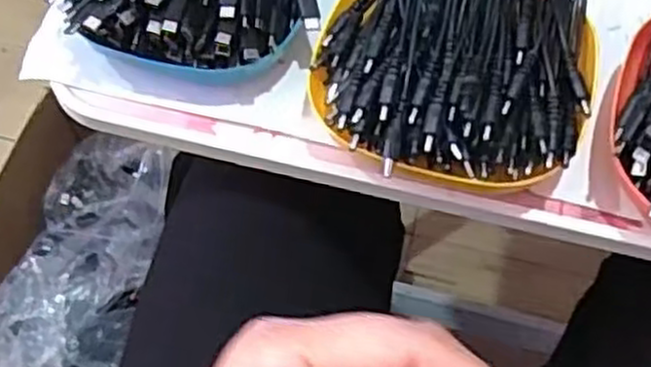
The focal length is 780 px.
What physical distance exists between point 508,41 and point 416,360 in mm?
234

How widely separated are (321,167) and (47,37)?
18.1 centimetres

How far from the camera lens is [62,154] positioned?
82.1 centimetres

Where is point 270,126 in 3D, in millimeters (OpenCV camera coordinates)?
(-30, -31, 423)

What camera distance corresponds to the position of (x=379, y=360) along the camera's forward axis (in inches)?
7.94

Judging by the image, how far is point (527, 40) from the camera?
1.284ft

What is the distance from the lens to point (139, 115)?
0.43 m

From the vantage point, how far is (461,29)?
39.3cm

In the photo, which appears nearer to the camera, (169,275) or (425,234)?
(169,275)

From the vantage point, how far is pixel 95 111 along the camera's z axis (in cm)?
43.2

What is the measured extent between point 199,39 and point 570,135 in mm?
189

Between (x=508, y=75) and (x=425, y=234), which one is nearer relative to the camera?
(x=508, y=75)

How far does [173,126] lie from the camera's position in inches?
16.79

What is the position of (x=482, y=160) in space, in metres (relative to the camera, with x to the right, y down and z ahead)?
(0.074, -0.012, 0.378)

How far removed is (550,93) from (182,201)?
0.23m

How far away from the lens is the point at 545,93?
0.38m

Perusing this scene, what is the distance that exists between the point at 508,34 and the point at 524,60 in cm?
1.7

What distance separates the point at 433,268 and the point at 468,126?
570 mm

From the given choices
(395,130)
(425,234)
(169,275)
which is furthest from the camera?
(425,234)

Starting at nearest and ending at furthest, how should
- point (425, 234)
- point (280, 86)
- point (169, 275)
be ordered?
1. point (280, 86)
2. point (169, 275)
3. point (425, 234)

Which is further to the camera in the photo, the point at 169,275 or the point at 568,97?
the point at 169,275

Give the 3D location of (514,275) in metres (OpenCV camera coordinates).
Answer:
(0.219, 0.106, 0.940)

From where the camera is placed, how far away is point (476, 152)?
37.5cm
